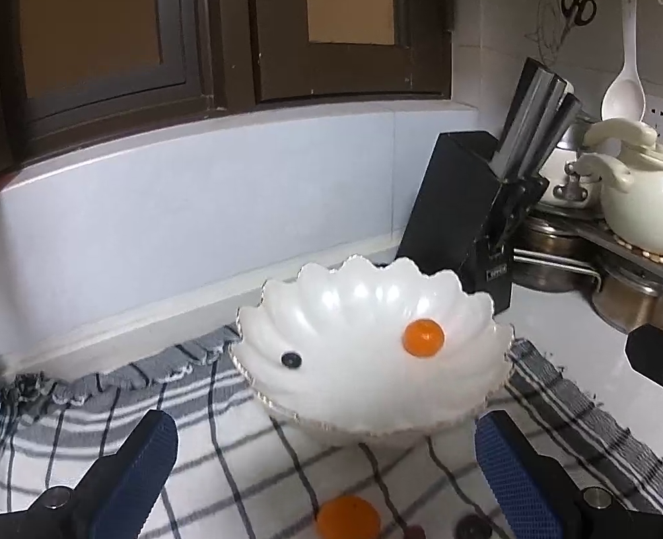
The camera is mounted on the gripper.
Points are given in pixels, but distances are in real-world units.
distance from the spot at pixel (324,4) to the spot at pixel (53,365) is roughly 60 centimeters
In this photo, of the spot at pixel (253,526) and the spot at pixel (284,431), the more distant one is the spot at pixel (284,431).
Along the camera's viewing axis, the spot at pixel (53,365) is 40 centimeters out.
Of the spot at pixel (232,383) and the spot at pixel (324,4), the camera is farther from the spot at pixel (324,4).
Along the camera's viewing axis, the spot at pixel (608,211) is 44 centimeters out.
